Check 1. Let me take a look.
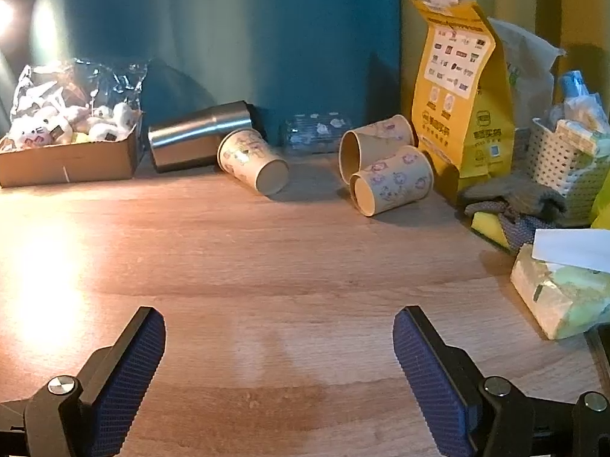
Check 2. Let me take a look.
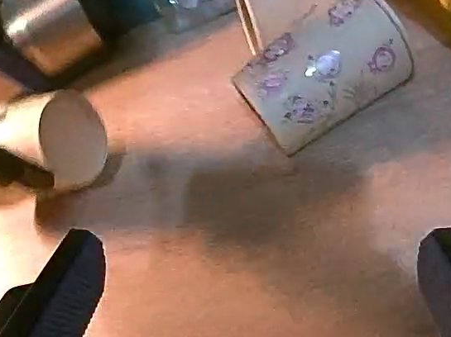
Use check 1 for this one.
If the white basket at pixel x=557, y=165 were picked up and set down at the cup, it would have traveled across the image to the left.
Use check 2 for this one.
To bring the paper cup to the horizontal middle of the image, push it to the left.
